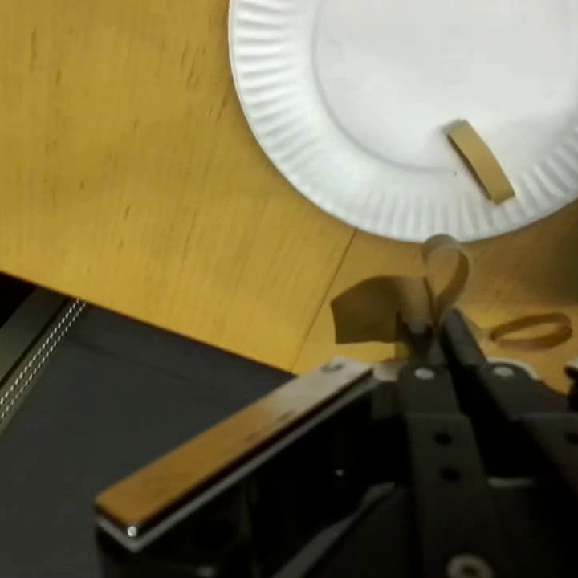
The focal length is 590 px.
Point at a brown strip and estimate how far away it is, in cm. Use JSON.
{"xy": [470, 147], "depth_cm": 33.8}
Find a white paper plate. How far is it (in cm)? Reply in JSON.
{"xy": [360, 71], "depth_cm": 32.7}
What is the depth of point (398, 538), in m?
0.082
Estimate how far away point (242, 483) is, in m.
0.092
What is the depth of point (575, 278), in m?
0.392
